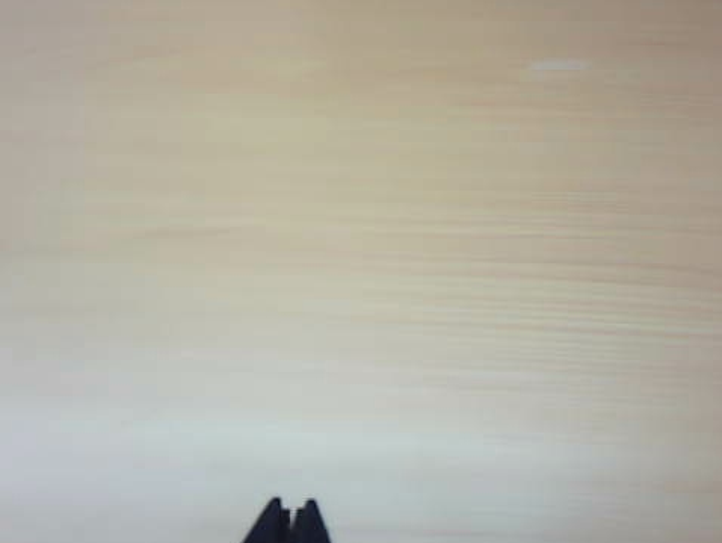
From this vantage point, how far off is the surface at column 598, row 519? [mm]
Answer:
228 mm
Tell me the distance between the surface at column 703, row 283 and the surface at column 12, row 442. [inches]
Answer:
11.6 in
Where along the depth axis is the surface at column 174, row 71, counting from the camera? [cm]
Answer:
49.2 cm
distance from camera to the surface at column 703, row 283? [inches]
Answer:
12.4 in
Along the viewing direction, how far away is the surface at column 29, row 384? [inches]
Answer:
10.6 in
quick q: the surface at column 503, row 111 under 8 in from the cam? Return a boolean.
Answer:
false
